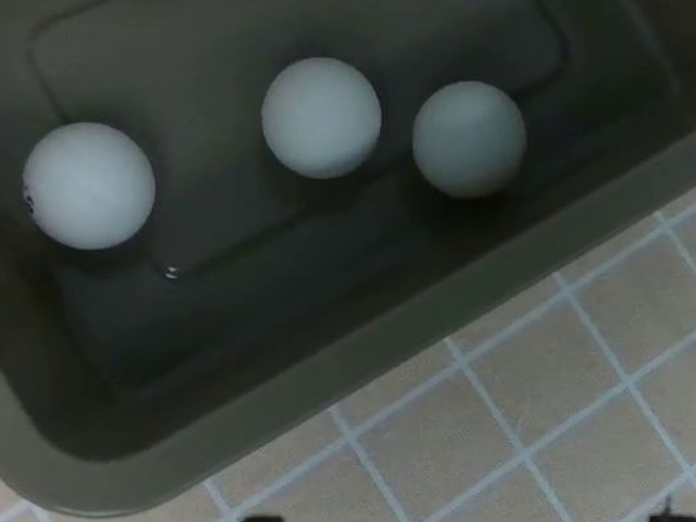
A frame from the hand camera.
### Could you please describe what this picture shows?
Three pale balls sit in a dark tray that rests on a tiled surface with light grout lines.

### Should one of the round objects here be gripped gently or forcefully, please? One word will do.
Gently

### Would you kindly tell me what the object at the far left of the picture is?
It is a white ball with a small dark marking.

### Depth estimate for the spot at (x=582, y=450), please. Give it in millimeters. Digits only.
408

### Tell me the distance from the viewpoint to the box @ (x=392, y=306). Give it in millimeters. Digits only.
323

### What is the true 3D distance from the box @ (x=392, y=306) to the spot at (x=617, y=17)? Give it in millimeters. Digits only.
192

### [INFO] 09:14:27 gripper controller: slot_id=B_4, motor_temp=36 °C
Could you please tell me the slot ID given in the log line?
B_4

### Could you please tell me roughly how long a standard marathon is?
About 42.2 kilometres

